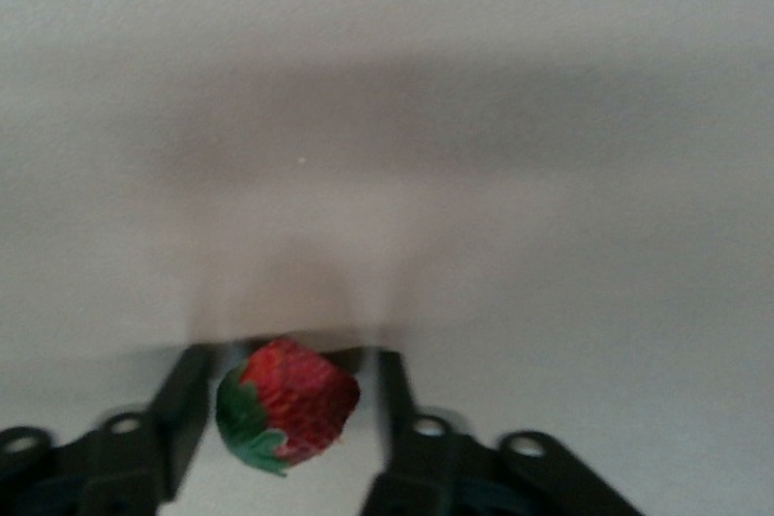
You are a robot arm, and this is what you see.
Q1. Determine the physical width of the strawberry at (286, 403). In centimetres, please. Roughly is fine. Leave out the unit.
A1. 3

